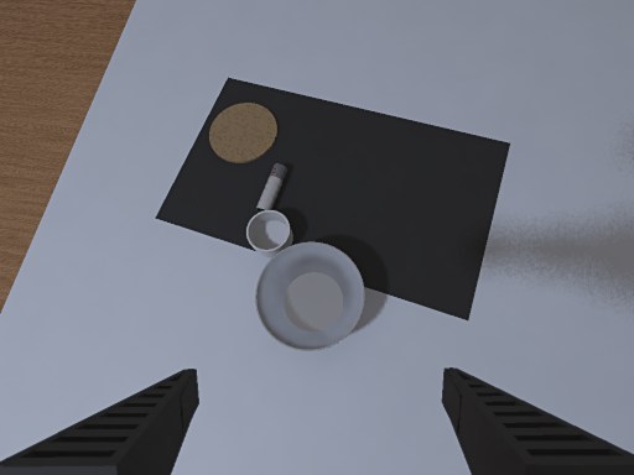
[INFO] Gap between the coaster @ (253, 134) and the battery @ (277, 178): 2.9 centimetres
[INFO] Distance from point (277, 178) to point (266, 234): 7.2 centimetres
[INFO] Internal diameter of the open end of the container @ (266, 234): 4.7 centimetres
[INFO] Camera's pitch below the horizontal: 70°
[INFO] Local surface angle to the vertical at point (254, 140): 90°
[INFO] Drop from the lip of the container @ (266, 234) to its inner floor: 2.6 centimetres
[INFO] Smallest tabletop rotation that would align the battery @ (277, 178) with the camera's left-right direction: 71°
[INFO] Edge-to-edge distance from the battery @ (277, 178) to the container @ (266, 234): 0.6 centimetres
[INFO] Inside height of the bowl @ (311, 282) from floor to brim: 4.2 centimetres
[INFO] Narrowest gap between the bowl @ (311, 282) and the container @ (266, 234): 1.3 centimetres
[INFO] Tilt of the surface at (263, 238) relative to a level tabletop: 0°
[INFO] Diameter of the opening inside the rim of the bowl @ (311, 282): 11.3 centimetres
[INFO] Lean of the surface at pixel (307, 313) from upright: 90°
